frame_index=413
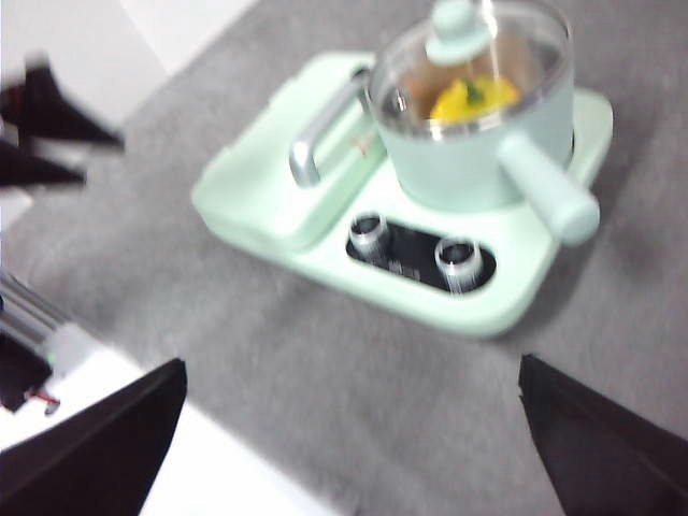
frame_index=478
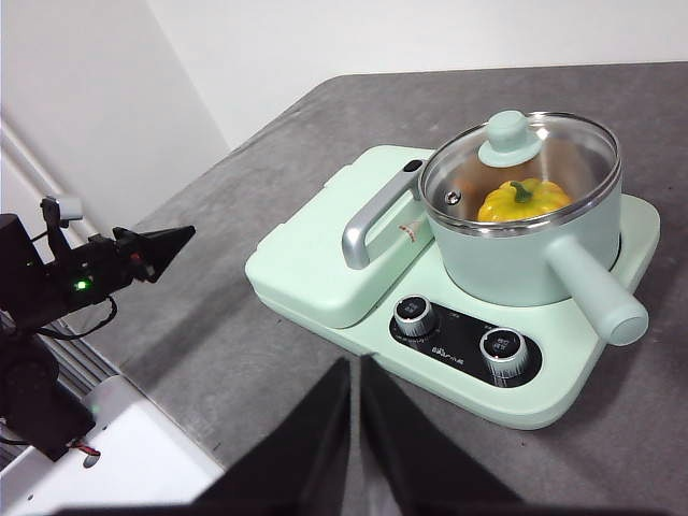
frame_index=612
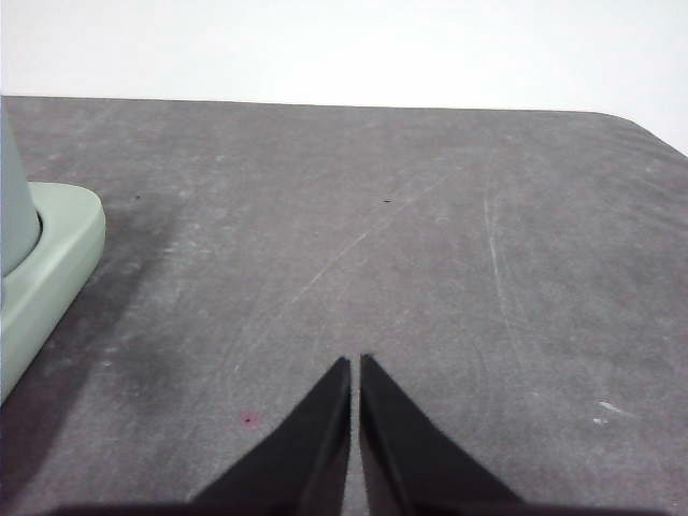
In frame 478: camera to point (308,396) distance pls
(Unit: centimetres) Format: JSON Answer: {"result_cm": 9.9}
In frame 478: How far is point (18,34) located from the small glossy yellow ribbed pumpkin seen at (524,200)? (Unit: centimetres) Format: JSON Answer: {"result_cm": 134.2}
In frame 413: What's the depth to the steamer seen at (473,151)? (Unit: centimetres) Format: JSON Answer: {"result_cm": 34.5}
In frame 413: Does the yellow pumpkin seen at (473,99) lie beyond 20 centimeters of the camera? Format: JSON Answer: {"result": true}
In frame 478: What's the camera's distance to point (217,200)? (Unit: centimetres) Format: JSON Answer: {"result_cm": 86.2}
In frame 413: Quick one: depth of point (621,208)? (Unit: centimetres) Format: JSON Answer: {"result_cm": 41.9}
